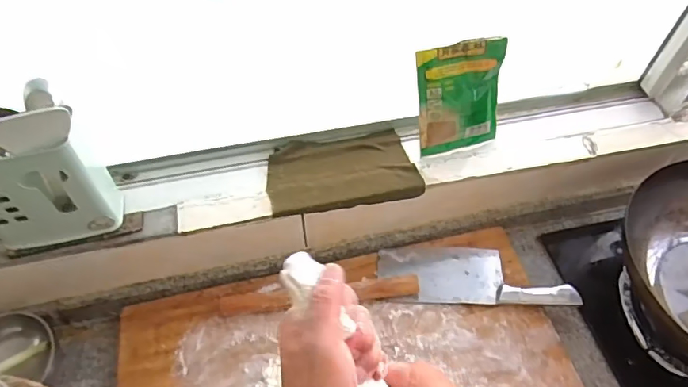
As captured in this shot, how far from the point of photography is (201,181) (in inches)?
26.58

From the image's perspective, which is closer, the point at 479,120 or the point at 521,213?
the point at 479,120

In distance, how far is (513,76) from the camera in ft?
2.48

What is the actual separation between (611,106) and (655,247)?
240 millimetres

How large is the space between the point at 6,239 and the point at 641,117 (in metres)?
0.91

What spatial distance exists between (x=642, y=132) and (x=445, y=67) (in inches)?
13.88

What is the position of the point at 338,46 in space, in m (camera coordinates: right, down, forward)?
(-0.009, -0.228, 0.744)

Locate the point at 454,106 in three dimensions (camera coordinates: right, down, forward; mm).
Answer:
(152, -120, 662)

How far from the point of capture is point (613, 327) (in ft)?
2.29

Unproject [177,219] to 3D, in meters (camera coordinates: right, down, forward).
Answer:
(-0.219, 0.034, 0.635)

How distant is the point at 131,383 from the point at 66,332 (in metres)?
0.15

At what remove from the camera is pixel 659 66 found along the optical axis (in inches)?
28.69

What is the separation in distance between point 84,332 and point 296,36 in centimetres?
54.0

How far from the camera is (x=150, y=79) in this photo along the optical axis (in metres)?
0.64

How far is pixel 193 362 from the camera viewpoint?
0.65 metres

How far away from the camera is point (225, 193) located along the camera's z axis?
2.154 ft

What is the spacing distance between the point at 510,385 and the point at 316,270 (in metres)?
0.40

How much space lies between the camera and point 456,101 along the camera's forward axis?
2.165ft

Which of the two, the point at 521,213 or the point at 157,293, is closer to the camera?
the point at 157,293

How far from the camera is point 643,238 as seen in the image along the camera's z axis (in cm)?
68.1
